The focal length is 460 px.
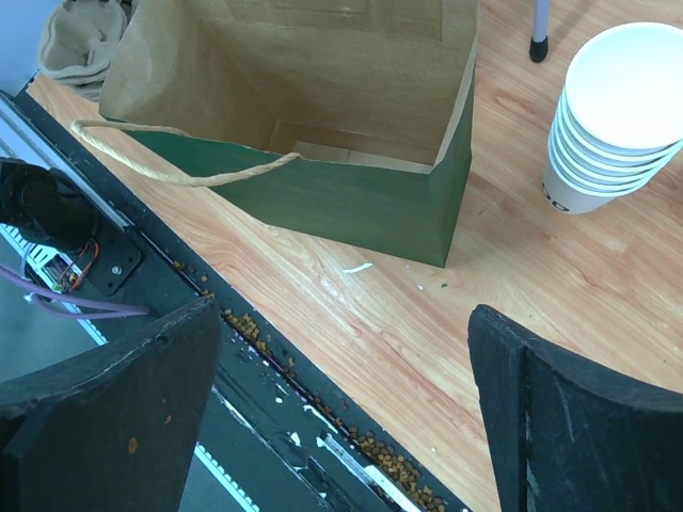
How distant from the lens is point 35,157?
25.59 inches

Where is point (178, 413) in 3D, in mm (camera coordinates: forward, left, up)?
(118, 41, -40)

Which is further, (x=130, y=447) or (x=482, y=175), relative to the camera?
(x=482, y=175)

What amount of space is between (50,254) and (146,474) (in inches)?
24.18

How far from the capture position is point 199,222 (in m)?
0.568

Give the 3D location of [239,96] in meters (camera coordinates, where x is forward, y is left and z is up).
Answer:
(0.416, 0.091, 0.144)

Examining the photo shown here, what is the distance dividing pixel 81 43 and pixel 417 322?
21.16 inches

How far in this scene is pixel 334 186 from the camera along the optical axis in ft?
0.965

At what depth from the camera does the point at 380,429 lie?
0.481 metres

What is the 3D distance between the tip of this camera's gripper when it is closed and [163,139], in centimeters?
19.4

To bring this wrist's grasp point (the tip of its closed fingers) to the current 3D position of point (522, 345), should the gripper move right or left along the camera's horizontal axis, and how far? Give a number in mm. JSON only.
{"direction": "right", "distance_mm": 39}

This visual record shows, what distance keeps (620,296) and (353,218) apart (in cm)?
28.2

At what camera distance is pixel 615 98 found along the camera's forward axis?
0.926ft

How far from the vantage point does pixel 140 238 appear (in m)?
0.587

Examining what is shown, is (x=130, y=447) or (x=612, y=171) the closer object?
(x=130, y=447)

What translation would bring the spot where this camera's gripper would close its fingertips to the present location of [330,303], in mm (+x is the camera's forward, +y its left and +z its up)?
(359, 12, -35)

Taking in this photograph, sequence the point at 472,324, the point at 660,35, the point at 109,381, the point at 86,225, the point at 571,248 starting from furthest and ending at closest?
the point at 86,225, the point at 571,248, the point at 660,35, the point at 472,324, the point at 109,381

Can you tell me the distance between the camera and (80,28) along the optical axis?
57.5cm

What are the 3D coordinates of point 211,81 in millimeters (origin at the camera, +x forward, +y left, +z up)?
(372, 104, 141)

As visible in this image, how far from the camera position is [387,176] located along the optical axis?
0.245m

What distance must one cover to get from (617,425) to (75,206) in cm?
60.6

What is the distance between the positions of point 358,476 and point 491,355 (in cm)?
40.5

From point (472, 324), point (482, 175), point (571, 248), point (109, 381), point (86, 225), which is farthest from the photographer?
point (86, 225)

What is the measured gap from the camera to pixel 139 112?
31.2 centimetres

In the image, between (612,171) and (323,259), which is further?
(323,259)

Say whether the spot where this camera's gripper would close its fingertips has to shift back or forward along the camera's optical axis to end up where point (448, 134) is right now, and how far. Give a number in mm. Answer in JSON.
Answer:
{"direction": "forward", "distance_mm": 77}

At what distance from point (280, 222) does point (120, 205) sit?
9.76 inches
